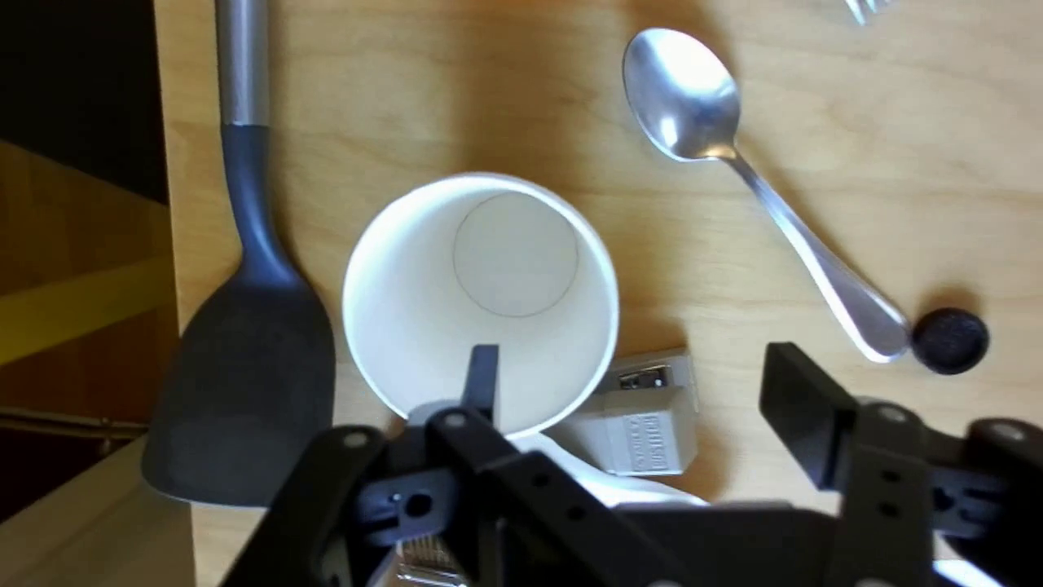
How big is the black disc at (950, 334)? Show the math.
Real size ≈ 3.2 cm
Edge pixels: (950, 307), (950, 374)
Apparent size = 374 - 307 = 67 px
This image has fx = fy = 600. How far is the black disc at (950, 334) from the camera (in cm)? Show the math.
Depth = focal length * real size / apparent size = 600 * 3.2 / 67 = 28.7 cm
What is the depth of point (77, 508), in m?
0.882
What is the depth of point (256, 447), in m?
0.290
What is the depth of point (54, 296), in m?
0.596
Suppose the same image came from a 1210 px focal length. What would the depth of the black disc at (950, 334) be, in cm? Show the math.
Depth = focal length * real size / apparent size = 1210 * 3.2 / 67 = 57.8 cm
